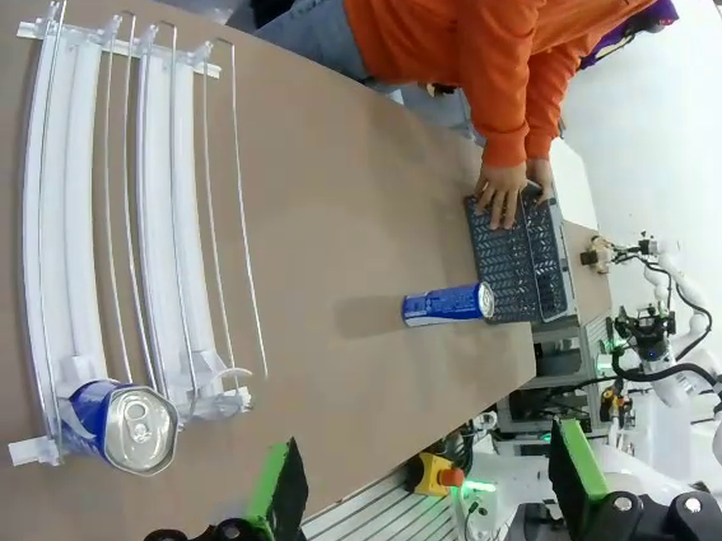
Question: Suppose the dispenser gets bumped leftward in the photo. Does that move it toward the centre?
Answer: no

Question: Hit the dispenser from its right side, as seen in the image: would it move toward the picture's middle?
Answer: no

